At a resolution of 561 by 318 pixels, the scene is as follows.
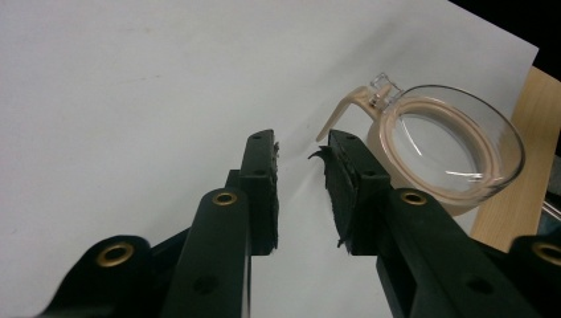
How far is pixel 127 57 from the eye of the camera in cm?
28.6

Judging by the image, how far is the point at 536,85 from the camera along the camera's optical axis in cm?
42.0

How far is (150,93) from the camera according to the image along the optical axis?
26.8cm

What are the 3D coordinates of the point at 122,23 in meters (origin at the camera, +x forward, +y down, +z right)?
(0.312, -0.149, -0.173)

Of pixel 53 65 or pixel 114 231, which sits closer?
pixel 114 231

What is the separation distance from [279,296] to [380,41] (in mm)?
351

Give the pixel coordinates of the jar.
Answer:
(449,150)

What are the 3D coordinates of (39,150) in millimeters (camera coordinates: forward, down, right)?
(218, -7, -185)

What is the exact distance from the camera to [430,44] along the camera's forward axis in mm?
415

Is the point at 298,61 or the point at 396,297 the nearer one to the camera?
the point at 396,297

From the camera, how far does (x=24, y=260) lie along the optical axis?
17.9 cm

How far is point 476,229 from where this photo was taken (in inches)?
10.40

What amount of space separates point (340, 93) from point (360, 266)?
0.19 meters

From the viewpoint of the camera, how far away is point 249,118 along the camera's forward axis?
0.28 metres

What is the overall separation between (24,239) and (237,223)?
200mm

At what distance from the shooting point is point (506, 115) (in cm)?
36.0

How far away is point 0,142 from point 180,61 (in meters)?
0.16
